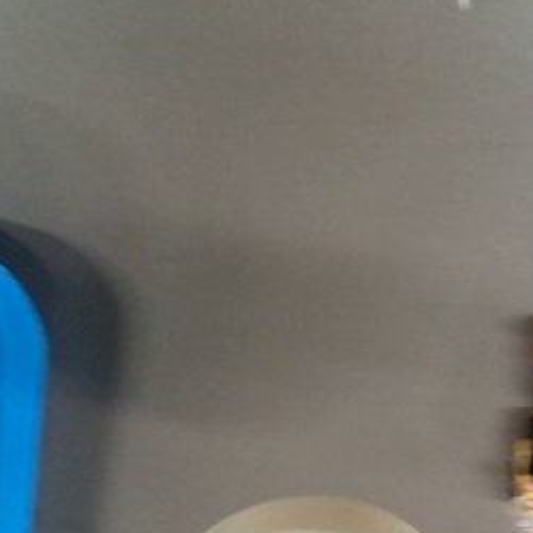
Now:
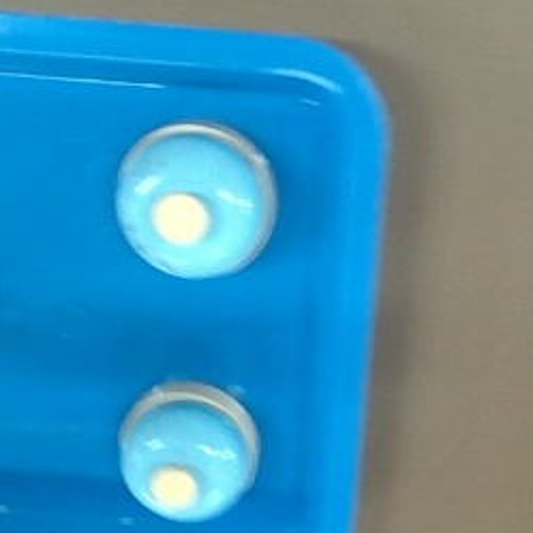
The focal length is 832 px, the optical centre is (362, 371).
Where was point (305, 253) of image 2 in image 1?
out of view
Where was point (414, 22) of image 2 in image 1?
[114, 223]
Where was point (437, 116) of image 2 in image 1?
[136, 323]
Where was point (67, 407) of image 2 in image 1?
out of view
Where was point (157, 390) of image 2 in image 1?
out of view
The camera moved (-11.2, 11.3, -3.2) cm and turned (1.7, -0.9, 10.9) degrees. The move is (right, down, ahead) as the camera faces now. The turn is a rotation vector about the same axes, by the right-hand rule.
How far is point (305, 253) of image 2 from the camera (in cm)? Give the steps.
Match in image 1: out of view, so can't triangulate
Depth ≈ 36.7 cm
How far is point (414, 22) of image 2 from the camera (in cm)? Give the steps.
Match in image 1: (114, 223)
Lens distortion: small
Without the rotation = (114, 223) rotated by (-1.7, 0.9, -10.9) degrees = (108, 297)
Disparity in x = 108 - 414 = -306 px
Pixels from centre = 108 - 362 = -254 px
Depth = (focal length × move right - pixels from centre × move ahead) / disparity = (832 × (-11.2) - (-254) × (-3.2)) / (-306) = (-9318.4 - 812.8) / (-306) = -10131.2 / (-306) = 33.1 cm
